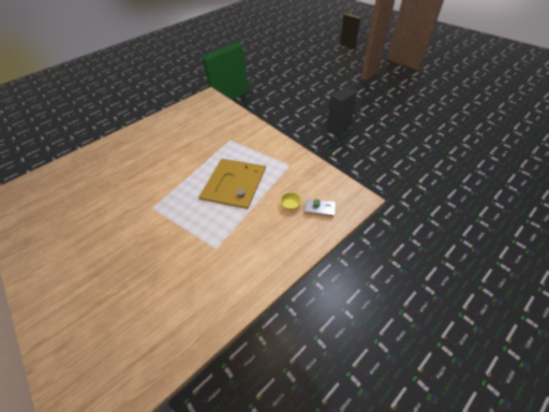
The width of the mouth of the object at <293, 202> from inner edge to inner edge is 0.068 m.
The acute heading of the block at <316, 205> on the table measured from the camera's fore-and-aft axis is 75°.
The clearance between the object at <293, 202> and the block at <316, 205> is 0.015 m.
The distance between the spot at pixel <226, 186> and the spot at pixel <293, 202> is 0.256 m.
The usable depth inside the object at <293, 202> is 0.023 m.
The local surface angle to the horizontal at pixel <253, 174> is 1°.
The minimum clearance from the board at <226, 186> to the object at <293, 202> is 0.103 m.
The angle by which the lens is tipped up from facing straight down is 38°.
